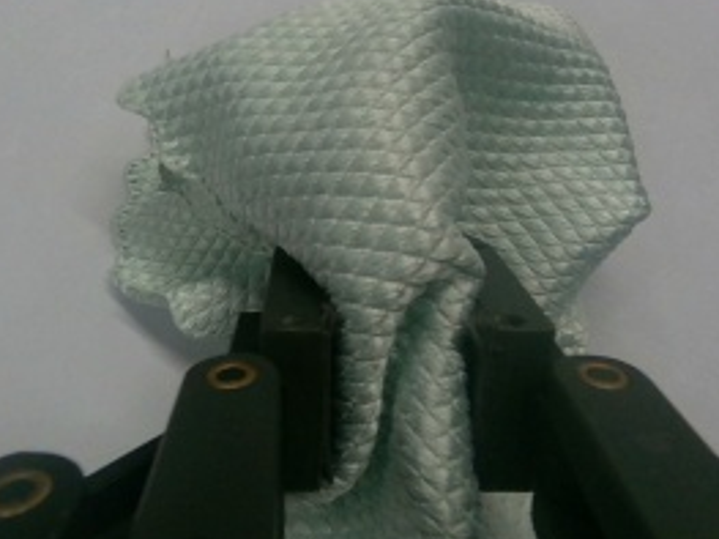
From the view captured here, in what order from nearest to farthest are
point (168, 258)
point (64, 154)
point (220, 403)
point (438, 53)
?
point (220, 403), point (438, 53), point (168, 258), point (64, 154)

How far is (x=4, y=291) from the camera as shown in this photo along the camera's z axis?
0.123 metres

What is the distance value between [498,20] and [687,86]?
89mm

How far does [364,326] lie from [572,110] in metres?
0.055

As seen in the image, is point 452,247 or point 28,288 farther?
point 28,288

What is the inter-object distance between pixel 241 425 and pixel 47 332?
0.078 meters

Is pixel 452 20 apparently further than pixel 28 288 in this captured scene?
No

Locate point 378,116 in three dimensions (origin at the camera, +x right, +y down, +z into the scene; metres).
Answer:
(0.003, -0.021, 0.081)

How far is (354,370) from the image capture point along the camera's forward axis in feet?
0.262

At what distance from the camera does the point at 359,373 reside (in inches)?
3.13

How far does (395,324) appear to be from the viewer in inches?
3.12

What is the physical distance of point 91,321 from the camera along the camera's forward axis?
121mm

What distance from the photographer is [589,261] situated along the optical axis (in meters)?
0.103

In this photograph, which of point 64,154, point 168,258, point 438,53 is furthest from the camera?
point 64,154

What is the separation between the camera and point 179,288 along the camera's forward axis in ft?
0.346

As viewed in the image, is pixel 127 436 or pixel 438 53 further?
pixel 127 436

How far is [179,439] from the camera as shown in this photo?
0.196ft

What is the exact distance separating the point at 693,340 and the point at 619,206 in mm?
42

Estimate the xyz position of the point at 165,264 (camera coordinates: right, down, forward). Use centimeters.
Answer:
(-3.6, -0.1, 10.9)

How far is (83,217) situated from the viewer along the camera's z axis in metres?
0.132

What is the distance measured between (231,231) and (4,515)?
0.195ft

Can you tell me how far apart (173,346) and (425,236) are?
0.055 meters

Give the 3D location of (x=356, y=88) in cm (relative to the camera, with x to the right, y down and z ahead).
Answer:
(0.0, -2.5, 8.3)
